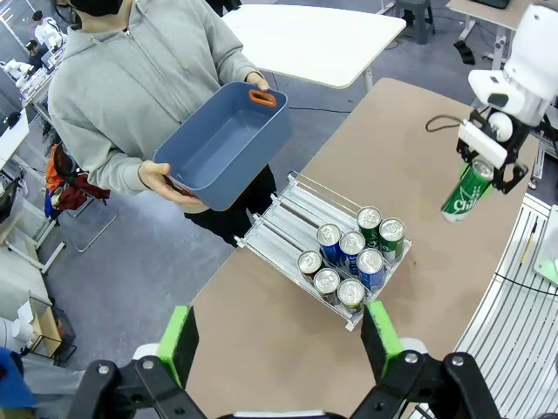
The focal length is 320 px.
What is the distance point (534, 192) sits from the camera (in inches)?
57.64

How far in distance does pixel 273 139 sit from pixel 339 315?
0.42 m

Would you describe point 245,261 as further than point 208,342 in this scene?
Yes

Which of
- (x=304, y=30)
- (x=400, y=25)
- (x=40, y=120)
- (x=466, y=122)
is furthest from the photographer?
(x=40, y=120)

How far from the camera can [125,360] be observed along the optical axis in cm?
169.9

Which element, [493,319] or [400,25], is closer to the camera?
[493,319]

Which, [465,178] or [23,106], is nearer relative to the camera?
[465,178]

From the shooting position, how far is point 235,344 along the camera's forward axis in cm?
71.0

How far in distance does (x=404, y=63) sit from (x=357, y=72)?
169.2 centimetres

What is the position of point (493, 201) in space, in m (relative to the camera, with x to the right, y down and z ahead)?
(0.557, -0.029, 0.686)

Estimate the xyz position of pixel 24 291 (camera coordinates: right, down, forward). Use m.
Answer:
(-1.923, 0.600, 1.755)

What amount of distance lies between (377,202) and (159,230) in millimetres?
1785

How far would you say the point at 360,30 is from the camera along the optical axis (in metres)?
1.22

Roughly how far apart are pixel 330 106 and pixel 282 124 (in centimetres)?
182.0

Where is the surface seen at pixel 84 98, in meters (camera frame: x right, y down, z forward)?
(-0.436, -0.255, 0.574)

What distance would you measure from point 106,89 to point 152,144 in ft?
0.60

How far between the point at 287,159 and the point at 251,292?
1526mm

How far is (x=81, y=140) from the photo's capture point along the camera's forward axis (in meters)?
0.63

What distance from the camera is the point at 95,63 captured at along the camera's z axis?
55.5 centimetres

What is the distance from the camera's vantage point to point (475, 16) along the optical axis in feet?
3.64

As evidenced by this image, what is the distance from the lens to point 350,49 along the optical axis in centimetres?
115.8

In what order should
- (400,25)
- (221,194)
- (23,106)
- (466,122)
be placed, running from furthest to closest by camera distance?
(23,106), (400,25), (221,194), (466,122)

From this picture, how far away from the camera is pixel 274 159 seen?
2.21m
